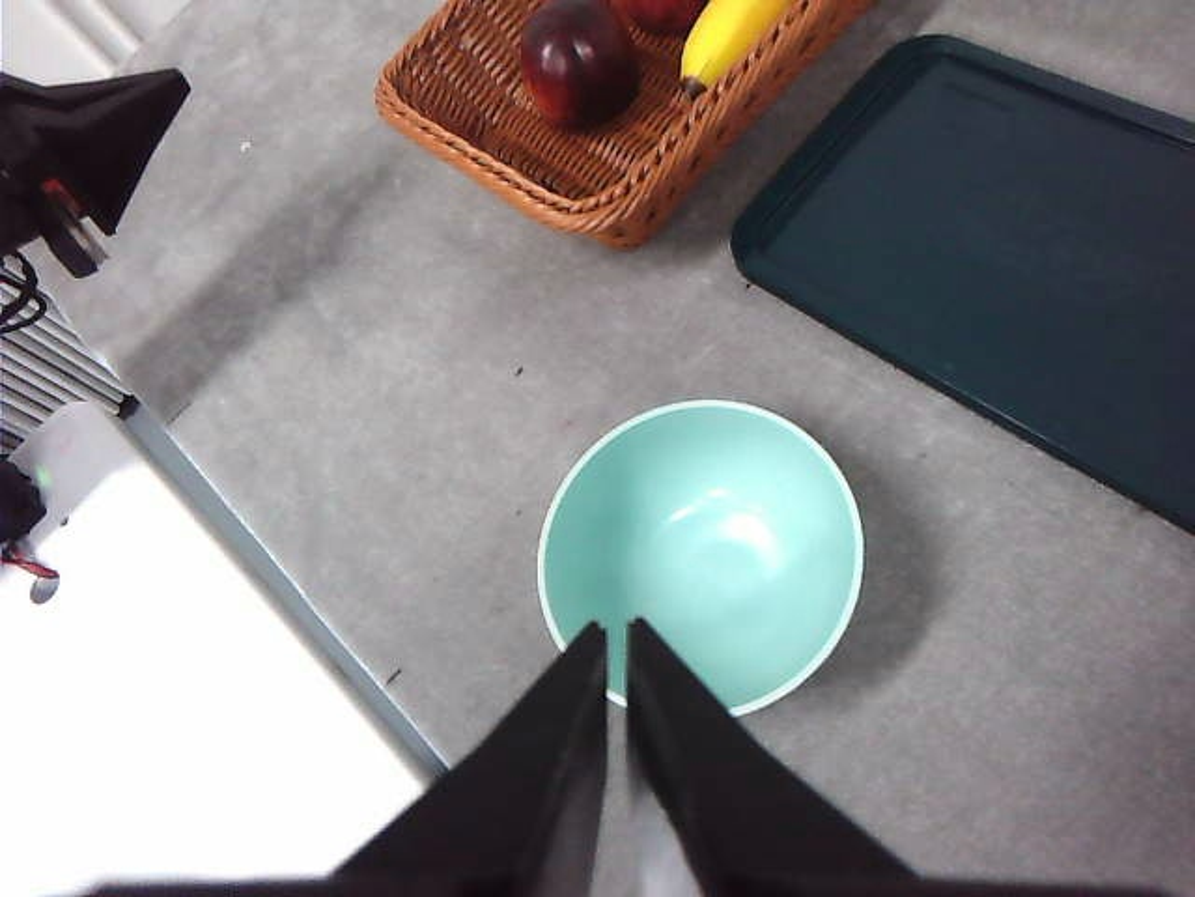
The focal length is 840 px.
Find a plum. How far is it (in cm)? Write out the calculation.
Position in the image: (577, 60)
Endpoints: (521, 66), (639, 66)
Span in the image = 639 - 521 = 118 px
Actual span ≈ 6.3 cm
Distance = focal length * actual span / span in the image = 840 * 6.3 / 118 = 44.8 cm
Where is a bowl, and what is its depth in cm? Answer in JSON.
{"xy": [702, 550], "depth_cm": 35.8}
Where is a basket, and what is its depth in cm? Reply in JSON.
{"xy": [598, 157], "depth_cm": 46.2}
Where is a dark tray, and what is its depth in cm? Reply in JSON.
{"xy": [988, 245], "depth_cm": 37.6}
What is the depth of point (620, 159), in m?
0.455
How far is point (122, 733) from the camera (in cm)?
40.8
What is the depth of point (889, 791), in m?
0.303
